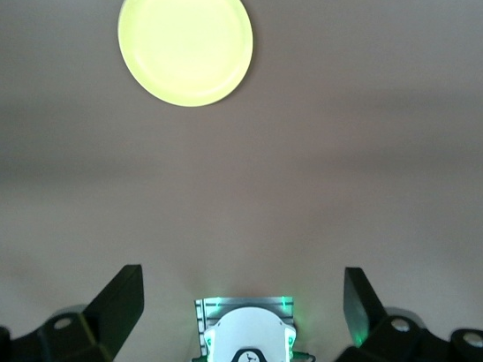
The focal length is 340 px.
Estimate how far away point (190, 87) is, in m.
0.507
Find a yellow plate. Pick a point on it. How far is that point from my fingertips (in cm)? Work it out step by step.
Where the fingertips would meet: at (247, 275), depth ≈ 16.4 cm
Yellow plate: at (184, 24), depth ≈ 47.4 cm
Ahead = object depth - fingertip depth = 47.4 - 16.4 = 31.0 cm
Right of the fingertips ≈ -10.8 cm
Down from the fingertips ≈ -23.7 cm
Total distance = √(ahead² + right² + down²) = √(31.0² + (-10.8)² + (-23.7)²) = 40.5 cm
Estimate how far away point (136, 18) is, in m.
0.465
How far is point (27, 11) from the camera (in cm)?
46.4
